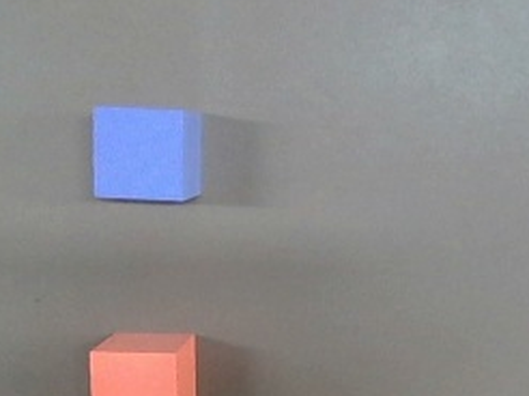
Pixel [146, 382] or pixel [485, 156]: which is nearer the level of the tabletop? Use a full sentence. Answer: Of pixel [146, 382] and pixel [485, 156], pixel [485, 156] is lower.
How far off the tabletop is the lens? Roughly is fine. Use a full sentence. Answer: The lens's height over the tabletop is 617 mm.
